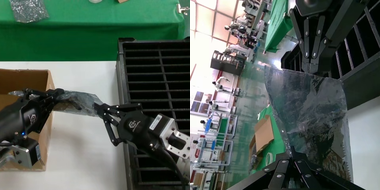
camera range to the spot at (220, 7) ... 644 centimeters
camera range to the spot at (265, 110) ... 138 centimeters
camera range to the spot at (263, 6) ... 434 centimeters
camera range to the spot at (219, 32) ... 742 centimeters
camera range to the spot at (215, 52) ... 767 centimeters
